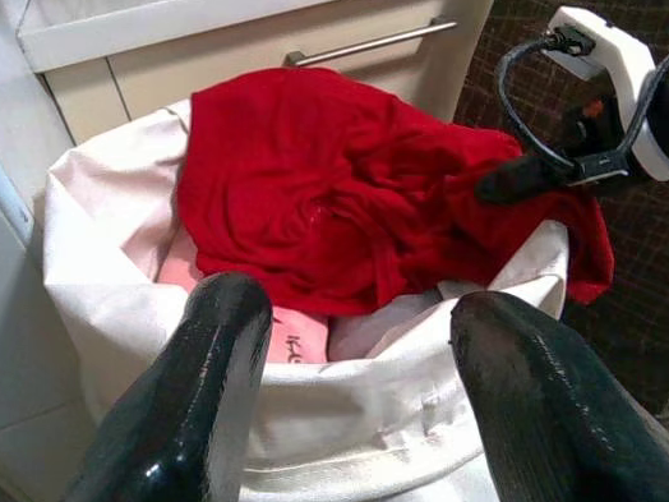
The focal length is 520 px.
Question: What's the camera's distance to the surface at column 496, row 56?
Answer: Around 569 mm

Question: Guess how far the surface at column 45, row 272 is from the lens.
Answer: Around 280 mm

Question: Would the surface at column 513, row 236 be more than 100 mm from the camera in this shot?
Answer: Yes

